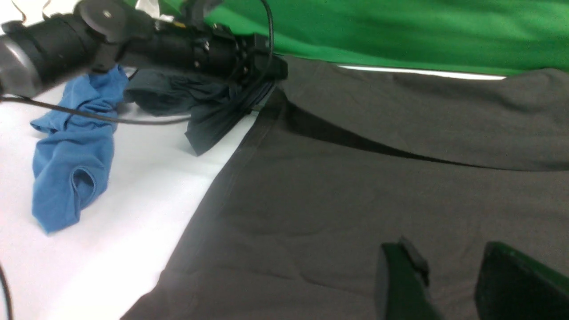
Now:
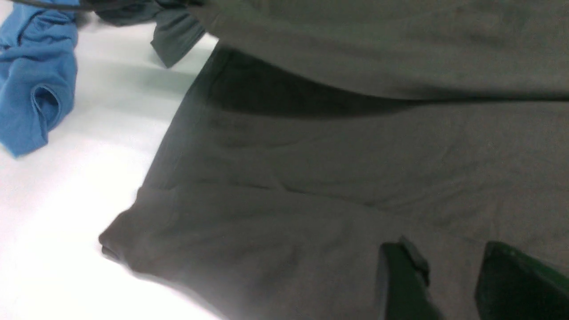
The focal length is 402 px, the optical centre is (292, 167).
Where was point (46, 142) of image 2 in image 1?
[77, 220]
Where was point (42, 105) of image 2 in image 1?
[78, 185]
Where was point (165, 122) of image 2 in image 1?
[191, 207]
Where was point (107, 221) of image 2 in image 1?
[127, 303]
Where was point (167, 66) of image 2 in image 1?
[197, 154]
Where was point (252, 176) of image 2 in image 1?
[272, 265]
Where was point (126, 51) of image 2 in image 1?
[161, 138]
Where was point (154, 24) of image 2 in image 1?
[188, 116]
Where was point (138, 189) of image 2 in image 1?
[161, 272]
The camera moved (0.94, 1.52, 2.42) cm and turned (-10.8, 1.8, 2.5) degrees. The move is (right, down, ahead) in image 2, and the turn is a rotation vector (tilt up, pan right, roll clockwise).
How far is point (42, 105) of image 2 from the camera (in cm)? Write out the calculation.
Match in image 1: (78, 185)
Lens distortion: small
Without the rotation = (78, 185) rotated by (10.8, -1.8, -2.5) degrees = (59, 118)
Shift in x = 59 − 42 = 17 px
Pixels from centre = 59 − 292 = -233 px
Depth = (focal length × move right − pixels from centre × move ahead) / shift = (402 × 0.94 − (-233) × 2.42) / 17 = (377.88 − (-563.86)) / 17 = 941.74 / 17 = 55.4 cm
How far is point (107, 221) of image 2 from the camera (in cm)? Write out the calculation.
Match in image 1: (127, 303)
Lens distortion: small
Without the rotation = (127, 303) rotated by (10.8, -1.8, -2.5) degrees = (124, 231)
Shift in x = 124 − 107 = 17 px
Pixels from centre = 124 − 292 = -168 px
Depth = (focal length × move right − pixels from centre × move ahead) / shift = (402 × 0.94 − (-168) × 2.42) / 17 = (377.88 − (-406.56)) / 17 = 784.44 / 17 = 46.1 cm
